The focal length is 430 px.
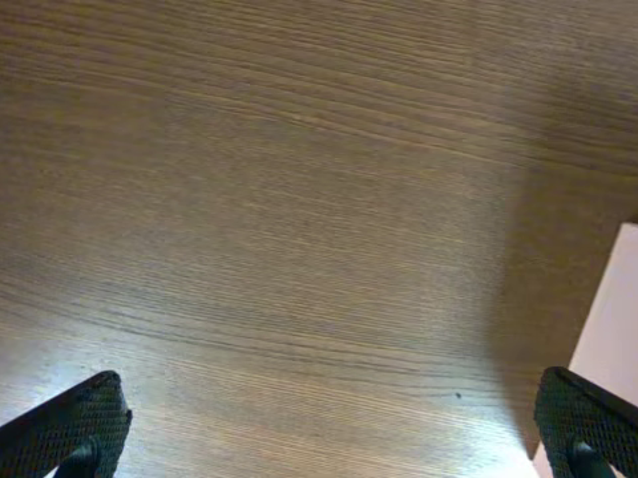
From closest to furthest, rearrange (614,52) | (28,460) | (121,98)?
(28,460)
(614,52)
(121,98)

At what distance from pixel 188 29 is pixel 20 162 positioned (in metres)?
0.148

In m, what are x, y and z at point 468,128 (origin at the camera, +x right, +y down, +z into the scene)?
(0.093, -0.069, 0.263)

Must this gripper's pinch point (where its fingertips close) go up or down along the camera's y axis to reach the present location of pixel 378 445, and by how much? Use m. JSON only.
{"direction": "down", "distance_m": 0.119}

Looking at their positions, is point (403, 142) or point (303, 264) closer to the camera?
point (403, 142)

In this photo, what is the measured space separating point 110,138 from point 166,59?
64 mm

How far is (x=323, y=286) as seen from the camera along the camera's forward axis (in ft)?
0.966

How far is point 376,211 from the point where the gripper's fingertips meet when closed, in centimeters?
19.5

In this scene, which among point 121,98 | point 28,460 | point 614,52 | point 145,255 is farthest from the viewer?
point 145,255

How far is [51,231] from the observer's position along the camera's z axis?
307 millimetres

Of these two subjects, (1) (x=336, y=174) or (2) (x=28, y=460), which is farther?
(1) (x=336, y=174)

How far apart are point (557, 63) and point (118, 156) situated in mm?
282

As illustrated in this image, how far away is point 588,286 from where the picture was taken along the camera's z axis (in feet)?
0.902

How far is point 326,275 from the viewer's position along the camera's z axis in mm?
293

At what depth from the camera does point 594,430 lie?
0.241 feet

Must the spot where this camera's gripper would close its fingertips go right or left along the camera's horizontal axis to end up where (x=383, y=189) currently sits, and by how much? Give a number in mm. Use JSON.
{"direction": "right", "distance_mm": 39}

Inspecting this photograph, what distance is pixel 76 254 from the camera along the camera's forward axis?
309mm

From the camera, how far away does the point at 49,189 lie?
0.987 ft

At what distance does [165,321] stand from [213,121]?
0.477 ft

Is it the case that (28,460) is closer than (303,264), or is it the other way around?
(28,460)

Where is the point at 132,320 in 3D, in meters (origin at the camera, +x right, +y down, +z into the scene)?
(-0.134, 0.059, 0.315)

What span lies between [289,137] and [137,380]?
0.212 m

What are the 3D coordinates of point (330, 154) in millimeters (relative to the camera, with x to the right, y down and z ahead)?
(8, -54, 275)

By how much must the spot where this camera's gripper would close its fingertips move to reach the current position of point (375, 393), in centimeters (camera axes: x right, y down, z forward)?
(3.8, 7.7, 21.3)

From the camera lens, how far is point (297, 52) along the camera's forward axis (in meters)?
0.264

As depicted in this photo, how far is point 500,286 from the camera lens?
282mm

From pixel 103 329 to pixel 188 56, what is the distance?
7.93 inches
